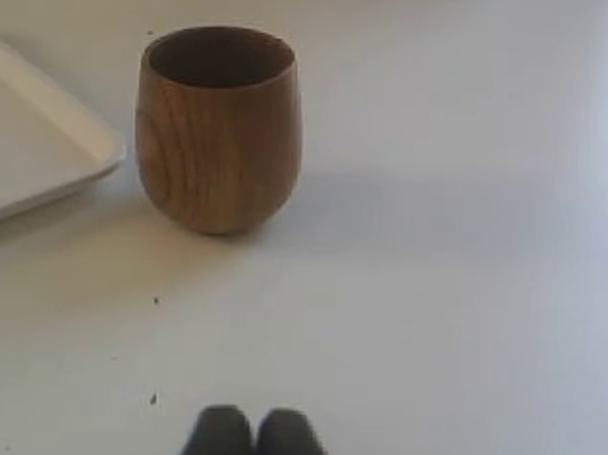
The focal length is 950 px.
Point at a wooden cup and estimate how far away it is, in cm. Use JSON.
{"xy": [219, 132], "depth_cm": 42.3}
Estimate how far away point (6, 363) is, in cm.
38.9
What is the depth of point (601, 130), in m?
0.563
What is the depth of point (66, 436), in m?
0.357
